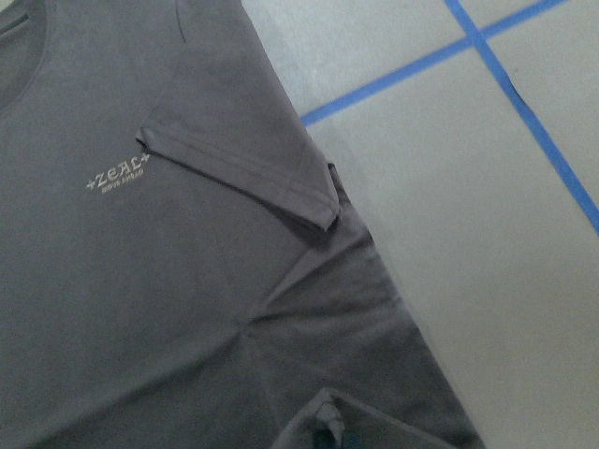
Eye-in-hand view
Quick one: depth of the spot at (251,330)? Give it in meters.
0.290 m
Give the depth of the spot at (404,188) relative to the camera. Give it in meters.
0.313 m
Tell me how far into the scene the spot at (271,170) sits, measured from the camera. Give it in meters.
0.316 m
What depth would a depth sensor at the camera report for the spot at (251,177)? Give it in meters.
0.317 m
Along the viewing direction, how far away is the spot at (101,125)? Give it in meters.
0.344 m
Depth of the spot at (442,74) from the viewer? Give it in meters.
0.335 m
